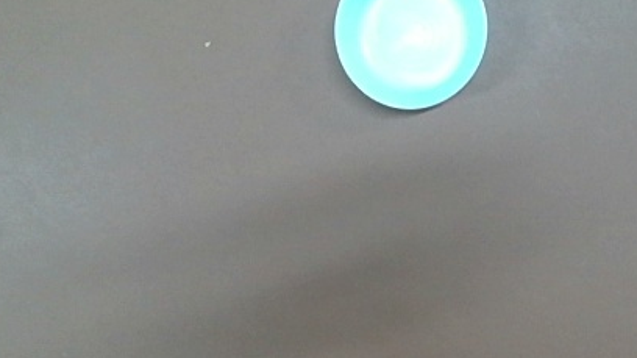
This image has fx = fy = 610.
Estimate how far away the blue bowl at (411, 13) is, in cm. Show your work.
True size: about 12.1 cm
Edges: (334, 29), (486, 29)
Size in pixels = 486 - 334 = 152 px
Depth = focal length * true size / size in pixels = 610 * 12.1 / 152 = 48.6 cm
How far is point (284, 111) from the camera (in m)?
0.531
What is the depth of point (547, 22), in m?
0.495
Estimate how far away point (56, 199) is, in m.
0.569
